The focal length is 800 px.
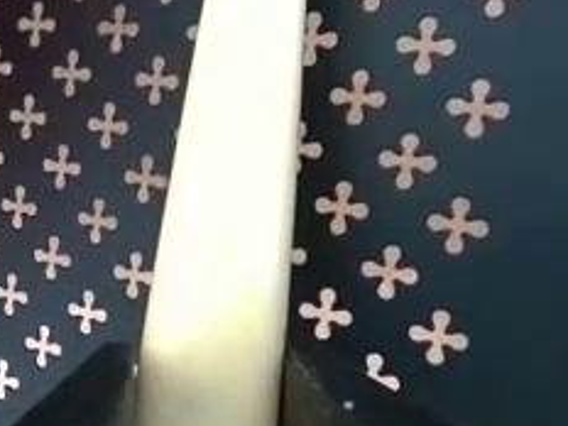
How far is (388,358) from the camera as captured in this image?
11.8cm

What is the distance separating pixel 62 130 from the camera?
0.13 m

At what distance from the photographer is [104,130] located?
129 mm

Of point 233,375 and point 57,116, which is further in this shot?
point 57,116

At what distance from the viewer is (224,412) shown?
0.325 feet

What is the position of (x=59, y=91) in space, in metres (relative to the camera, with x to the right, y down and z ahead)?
(-0.039, -0.021, 0.132)

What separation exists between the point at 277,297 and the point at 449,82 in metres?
0.04

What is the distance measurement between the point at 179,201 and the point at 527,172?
46mm

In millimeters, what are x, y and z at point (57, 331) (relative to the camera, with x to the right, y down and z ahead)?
(-40, 21, 134)

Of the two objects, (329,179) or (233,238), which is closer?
(233,238)

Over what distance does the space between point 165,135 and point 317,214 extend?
27 millimetres

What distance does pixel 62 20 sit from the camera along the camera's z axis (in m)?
0.13

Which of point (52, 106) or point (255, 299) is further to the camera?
point (52, 106)

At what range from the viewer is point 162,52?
0.12 meters

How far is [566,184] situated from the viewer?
0.363 feet

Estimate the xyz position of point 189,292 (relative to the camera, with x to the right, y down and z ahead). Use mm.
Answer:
(-12, 10, 98)

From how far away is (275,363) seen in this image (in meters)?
0.10

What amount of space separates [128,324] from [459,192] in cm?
5.6

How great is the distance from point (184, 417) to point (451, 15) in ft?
0.21

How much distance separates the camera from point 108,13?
0.13 meters

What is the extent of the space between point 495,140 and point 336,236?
0.98 inches
